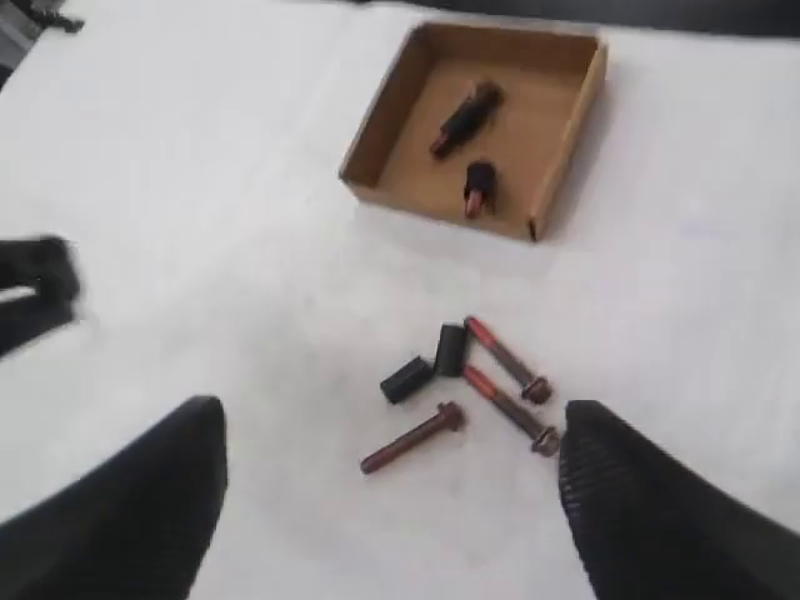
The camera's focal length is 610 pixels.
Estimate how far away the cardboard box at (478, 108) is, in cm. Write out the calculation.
Physical size ≈ 15.8 cm
Endpoints: (434, 218), (510, 29)
Size in the image = √((510 − 434)² + (218 − 29)²) = 204 px
Distance = focal length × physical size / size in the image = 610 × 15.8 / 204 = 47.2 cm
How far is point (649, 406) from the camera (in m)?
0.356
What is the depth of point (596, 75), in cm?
42.0
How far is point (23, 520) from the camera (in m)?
0.073
